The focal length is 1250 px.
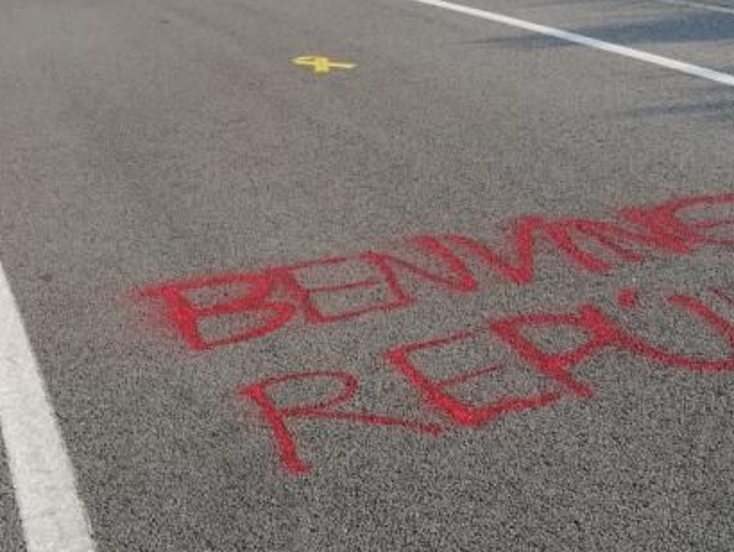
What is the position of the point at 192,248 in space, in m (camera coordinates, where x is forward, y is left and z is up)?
(5.14, 0.72, 0.12)

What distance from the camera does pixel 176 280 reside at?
4.79m

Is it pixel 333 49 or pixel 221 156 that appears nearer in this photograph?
pixel 221 156

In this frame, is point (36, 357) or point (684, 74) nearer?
point (36, 357)

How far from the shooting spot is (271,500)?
3221mm

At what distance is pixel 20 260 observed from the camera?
5.14 m

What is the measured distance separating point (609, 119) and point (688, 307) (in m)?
2.65

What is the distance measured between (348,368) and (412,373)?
21cm

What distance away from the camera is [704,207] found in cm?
515

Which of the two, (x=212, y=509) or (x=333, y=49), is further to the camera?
(x=333, y=49)

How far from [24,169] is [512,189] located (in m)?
2.66

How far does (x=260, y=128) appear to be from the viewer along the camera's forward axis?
23.3 feet

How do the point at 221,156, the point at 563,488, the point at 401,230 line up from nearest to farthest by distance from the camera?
the point at 563,488, the point at 401,230, the point at 221,156

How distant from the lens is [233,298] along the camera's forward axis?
4559mm

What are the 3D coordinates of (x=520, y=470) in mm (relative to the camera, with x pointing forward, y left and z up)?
(3278, -399, -504)

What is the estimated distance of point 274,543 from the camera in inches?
120

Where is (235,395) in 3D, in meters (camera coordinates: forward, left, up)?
(3.80, 0.40, -0.36)

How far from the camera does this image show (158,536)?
311cm

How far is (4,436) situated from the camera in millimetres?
3655

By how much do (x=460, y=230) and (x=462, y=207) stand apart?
1.04 feet

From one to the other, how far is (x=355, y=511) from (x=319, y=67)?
5.97m

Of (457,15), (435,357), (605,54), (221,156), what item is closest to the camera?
(435,357)

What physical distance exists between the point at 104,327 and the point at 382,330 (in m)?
1.00
